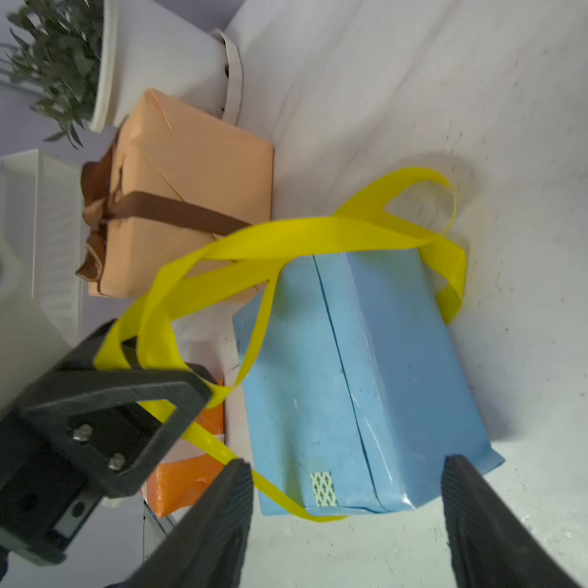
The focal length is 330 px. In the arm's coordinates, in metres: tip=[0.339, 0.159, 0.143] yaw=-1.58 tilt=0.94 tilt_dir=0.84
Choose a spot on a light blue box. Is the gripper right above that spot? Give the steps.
Light blue box: pixel (362, 381)
Spot straight below the gripper: (510, 402)
Offset right in the image ~ -0.039 m
Offset up in the image ~ 0.015 m
Image right, in the arm's axes = (cos(yaw), sin(yaw)) = (cos(-1.58), sin(-1.58)) = (-0.009, -1.000)
Image up, in the arm's axes = (-sin(yaw), cos(yaw)) = (1.000, -0.009)
Move = offset right * image right + offset up * image up = -0.039 * (-0.009, -1.000) + 0.015 * (1.000, -0.009) = (0.015, 0.039) m
Target = tip + move = (0.339, 0.159) + (0.015, 0.039) = (0.354, 0.198) m
Length of the move = sqrt(0.015**2 + 0.039**2) = 0.042 m
Lined up (within 0.02 m)? 0.042 >= 0.02, so no
